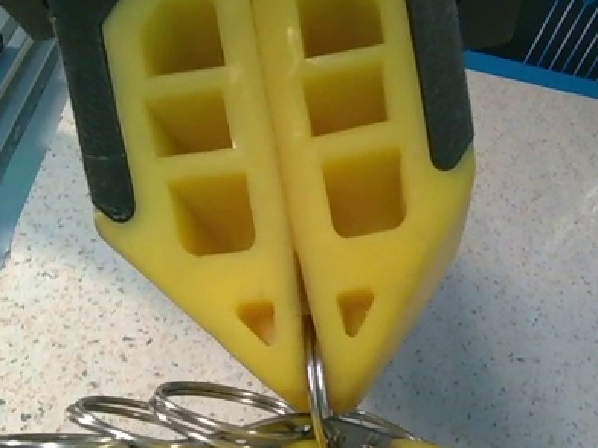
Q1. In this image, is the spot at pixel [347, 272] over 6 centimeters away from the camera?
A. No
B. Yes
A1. B. Yes

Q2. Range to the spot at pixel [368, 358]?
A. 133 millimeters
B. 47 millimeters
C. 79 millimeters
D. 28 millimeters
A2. C. 79 millimeters

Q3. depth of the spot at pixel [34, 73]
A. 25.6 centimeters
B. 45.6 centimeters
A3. B. 45.6 centimeters

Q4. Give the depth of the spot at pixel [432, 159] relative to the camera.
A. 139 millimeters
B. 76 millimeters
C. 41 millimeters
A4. B. 76 millimeters

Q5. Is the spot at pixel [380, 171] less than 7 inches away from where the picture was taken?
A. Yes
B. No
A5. A. Yes

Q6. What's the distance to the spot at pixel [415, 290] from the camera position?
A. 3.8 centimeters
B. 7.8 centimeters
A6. B. 7.8 centimeters

